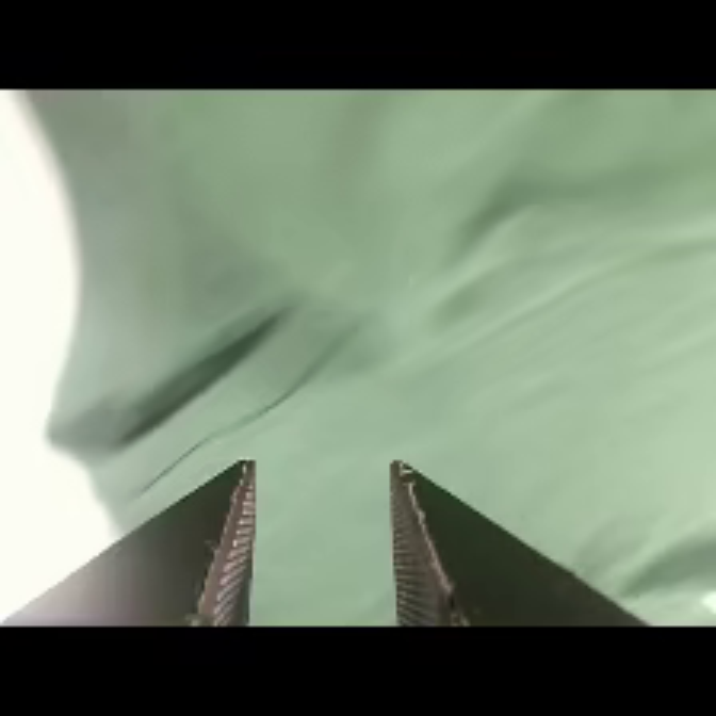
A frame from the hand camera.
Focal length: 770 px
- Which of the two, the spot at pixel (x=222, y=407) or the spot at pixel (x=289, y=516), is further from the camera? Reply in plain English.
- The spot at pixel (x=289, y=516) is more distant.
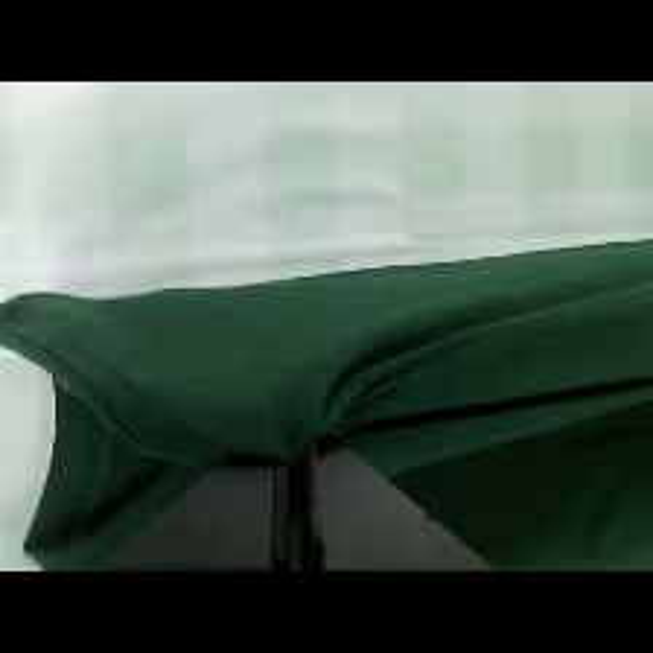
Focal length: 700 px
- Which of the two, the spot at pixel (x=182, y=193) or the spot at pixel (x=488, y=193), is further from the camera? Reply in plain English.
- The spot at pixel (x=488, y=193) is more distant.
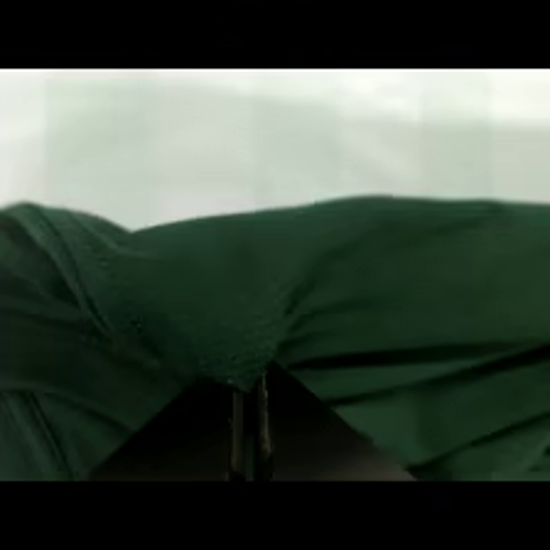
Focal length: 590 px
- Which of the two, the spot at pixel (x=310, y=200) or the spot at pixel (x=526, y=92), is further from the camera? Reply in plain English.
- The spot at pixel (x=526, y=92) is more distant.
